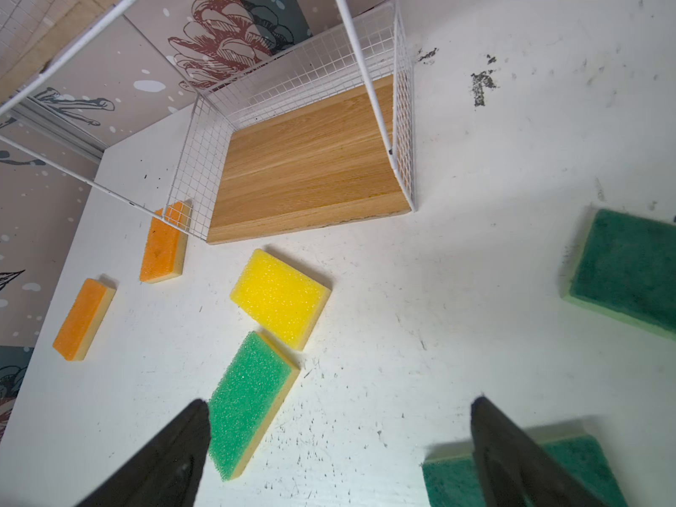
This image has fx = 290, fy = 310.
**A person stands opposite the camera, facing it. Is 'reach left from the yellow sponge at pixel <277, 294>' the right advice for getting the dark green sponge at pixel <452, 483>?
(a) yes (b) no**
(a) yes

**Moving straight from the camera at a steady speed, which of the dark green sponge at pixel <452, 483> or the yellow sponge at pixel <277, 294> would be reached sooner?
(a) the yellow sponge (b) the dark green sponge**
(b) the dark green sponge

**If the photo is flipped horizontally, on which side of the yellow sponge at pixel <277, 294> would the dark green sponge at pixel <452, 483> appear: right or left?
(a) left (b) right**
(a) left

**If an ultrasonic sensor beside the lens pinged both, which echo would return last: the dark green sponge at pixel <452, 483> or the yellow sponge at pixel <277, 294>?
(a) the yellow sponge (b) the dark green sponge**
(a) the yellow sponge

